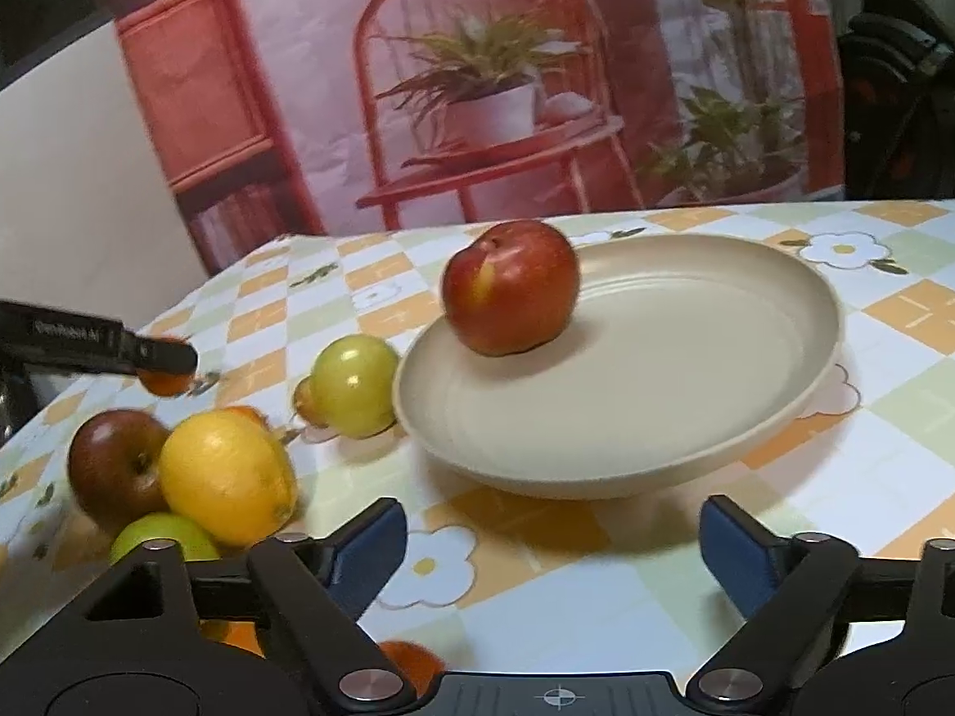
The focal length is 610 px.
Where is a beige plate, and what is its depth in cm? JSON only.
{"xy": [695, 342], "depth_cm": 27.3}
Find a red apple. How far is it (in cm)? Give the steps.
Pixel: (509, 290)
Edge pixels: (445, 313), (578, 261)
Size in pixels = sqrt((578 - 445)**2 + (313 - 261)**2) = 143 px
Real size ~ 6.6 cm
Depth = focal length * real size / size in pixels = 610 * 6.6 / 143 = 28.2 cm
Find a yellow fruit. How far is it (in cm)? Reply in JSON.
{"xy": [222, 471], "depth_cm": 20.8}
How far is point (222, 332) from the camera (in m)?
0.458
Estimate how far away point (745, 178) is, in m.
1.095
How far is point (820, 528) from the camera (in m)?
0.173
